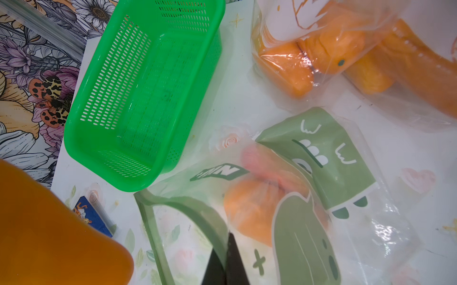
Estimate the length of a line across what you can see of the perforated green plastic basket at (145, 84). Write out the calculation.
True size ~ 24.5 cm
Edges: (90, 62), (199, 105)
Apparent size = sqrt((199 - 90)**2 + (105 - 62)**2) = 117 px
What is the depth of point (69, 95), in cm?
52.5
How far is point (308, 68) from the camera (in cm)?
22.2
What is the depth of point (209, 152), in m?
0.323
